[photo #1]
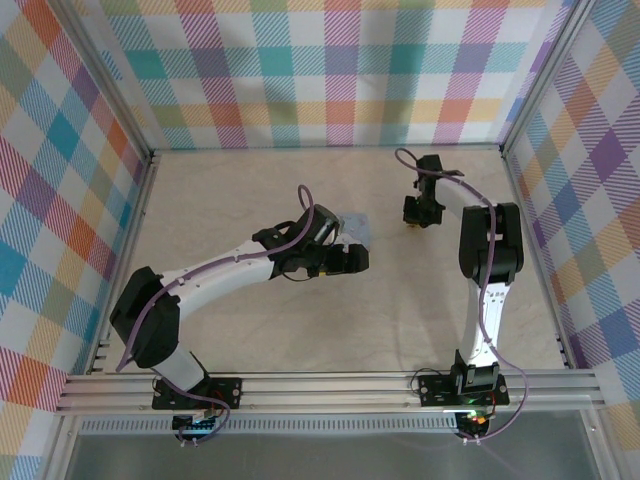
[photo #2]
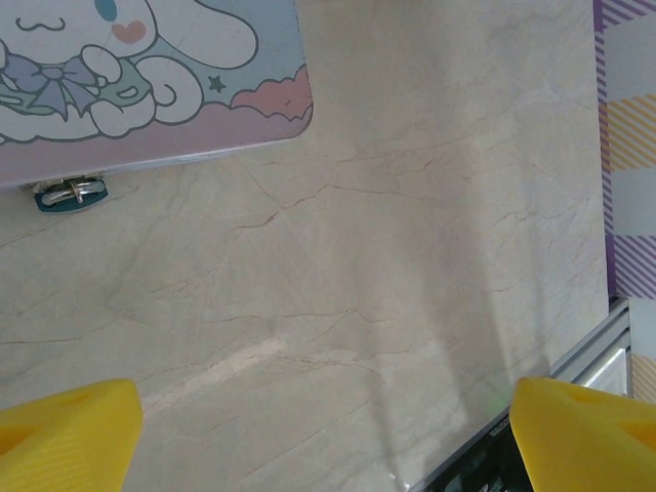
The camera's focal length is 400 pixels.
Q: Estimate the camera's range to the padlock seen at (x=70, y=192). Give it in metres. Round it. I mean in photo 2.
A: 0.15 m
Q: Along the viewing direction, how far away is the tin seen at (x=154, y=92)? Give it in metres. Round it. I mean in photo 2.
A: 0.13 m
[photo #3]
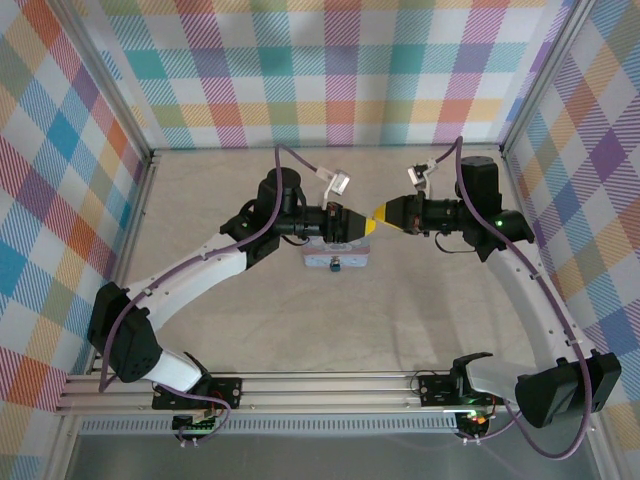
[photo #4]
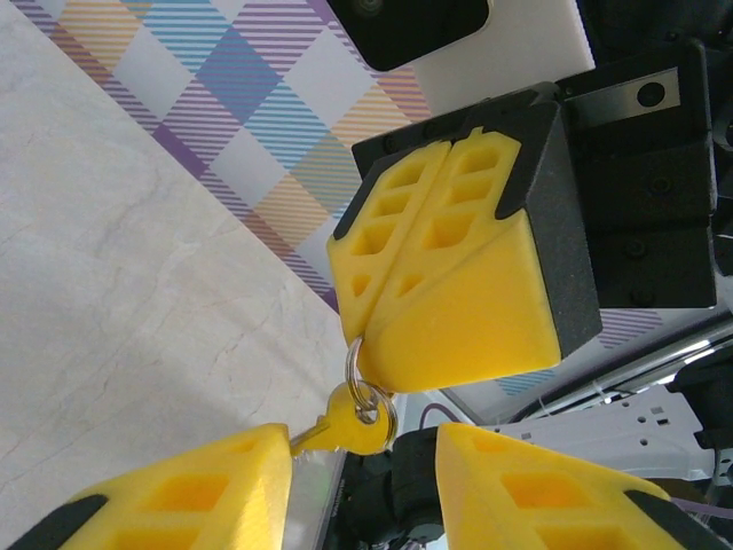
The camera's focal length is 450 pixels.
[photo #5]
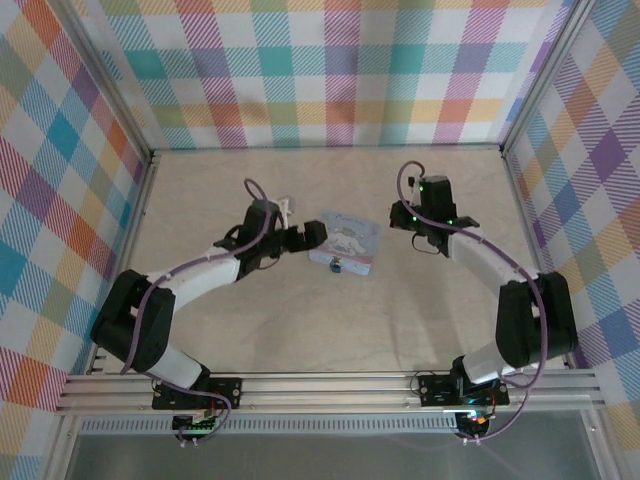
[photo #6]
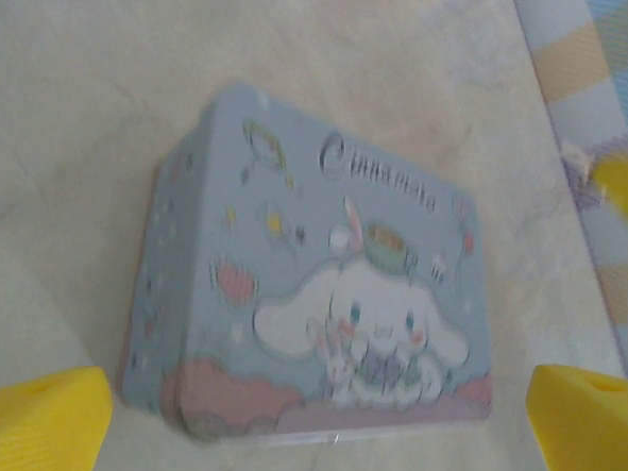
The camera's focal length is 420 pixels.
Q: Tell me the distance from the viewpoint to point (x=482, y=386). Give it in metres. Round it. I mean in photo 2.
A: 0.36 m
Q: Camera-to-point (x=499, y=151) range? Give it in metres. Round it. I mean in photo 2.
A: 0.36 m
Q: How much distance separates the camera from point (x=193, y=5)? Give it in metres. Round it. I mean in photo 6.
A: 0.25 m
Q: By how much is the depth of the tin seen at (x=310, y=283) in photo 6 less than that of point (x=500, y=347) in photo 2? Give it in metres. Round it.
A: 0.22 m
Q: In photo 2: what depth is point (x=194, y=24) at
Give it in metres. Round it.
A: 0.13 m
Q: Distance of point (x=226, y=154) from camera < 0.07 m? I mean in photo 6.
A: no
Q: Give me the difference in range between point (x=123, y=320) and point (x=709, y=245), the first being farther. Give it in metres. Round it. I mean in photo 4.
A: 0.30 m
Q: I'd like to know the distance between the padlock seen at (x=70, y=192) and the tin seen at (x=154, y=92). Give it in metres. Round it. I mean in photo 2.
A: 0.06 m
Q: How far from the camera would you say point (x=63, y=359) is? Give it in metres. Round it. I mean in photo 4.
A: 0.36 m
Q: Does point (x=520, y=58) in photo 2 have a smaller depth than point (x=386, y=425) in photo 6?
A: no
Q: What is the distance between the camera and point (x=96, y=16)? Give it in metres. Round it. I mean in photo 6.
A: 0.21 m
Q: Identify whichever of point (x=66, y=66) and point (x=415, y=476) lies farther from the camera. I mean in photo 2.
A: point (x=415, y=476)
